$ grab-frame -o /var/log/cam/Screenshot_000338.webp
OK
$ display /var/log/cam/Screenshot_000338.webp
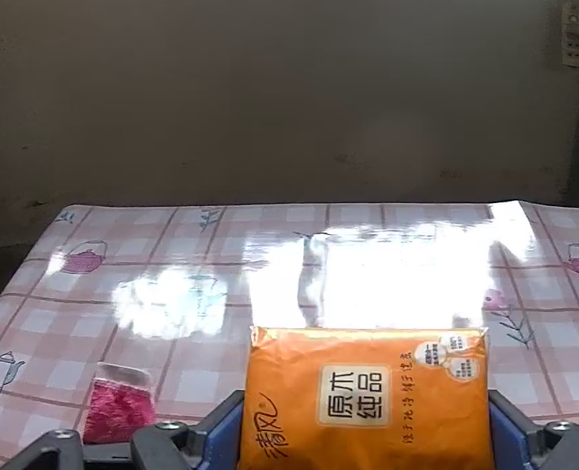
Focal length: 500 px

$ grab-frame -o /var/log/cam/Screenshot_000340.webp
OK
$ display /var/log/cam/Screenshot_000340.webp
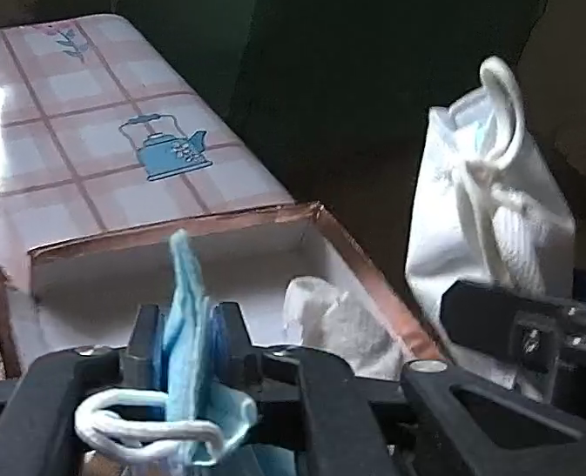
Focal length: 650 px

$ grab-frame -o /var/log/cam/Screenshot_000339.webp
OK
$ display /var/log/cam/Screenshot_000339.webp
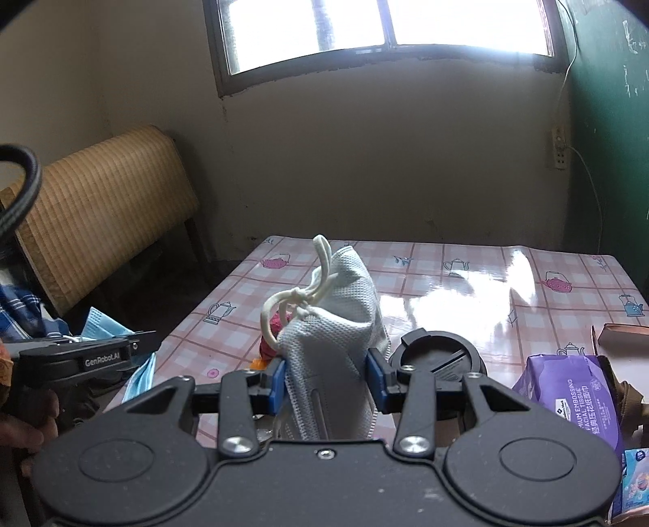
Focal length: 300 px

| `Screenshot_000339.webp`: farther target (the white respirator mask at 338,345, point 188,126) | point 188,126 |
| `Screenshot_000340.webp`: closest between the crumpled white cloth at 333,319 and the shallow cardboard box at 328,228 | crumpled white cloth |
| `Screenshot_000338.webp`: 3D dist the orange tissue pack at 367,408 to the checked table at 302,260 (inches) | 15.7 |
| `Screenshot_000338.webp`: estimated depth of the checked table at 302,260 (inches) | 20.5 |
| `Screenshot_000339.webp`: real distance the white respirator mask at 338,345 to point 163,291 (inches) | 62.9 |
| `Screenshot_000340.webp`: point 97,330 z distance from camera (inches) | 12.0 |
